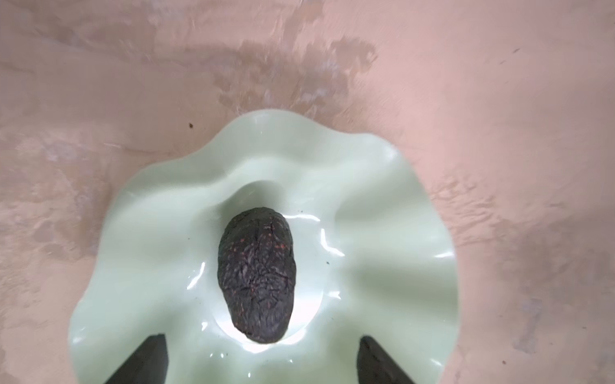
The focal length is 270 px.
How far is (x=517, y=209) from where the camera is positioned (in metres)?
0.293

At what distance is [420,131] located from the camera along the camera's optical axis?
250 mm

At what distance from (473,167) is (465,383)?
0.196 metres

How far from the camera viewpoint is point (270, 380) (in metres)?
0.210

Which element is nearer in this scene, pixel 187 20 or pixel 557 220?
pixel 187 20

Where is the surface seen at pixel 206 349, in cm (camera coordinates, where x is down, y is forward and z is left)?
(11.2, 19.4, 7.7)

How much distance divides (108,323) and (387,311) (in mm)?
185

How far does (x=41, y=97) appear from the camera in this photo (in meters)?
0.151

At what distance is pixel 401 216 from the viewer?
183 millimetres

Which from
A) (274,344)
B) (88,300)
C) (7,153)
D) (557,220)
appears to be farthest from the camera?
(557,220)

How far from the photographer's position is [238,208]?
0.194 m

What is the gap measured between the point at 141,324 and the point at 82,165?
0.349 feet

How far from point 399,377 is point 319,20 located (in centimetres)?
21.4

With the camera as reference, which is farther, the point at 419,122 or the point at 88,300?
the point at 419,122

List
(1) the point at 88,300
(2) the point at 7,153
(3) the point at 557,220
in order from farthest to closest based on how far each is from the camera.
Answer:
(3) the point at 557,220 > (2) the point at 7,153 > (1) the point at 88,300

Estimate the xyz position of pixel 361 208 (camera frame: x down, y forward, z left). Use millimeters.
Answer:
(11, 194, -34)

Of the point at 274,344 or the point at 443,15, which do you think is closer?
the point at 274,344

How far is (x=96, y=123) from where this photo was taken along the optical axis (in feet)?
0.535

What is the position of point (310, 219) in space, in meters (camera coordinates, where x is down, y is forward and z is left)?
(0.020, 0.214, 0.001)

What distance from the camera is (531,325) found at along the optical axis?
0.314 metres

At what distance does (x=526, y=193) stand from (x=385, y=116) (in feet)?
0.528

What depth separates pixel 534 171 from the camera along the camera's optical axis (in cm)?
29.6

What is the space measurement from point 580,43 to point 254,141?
1.072 feet
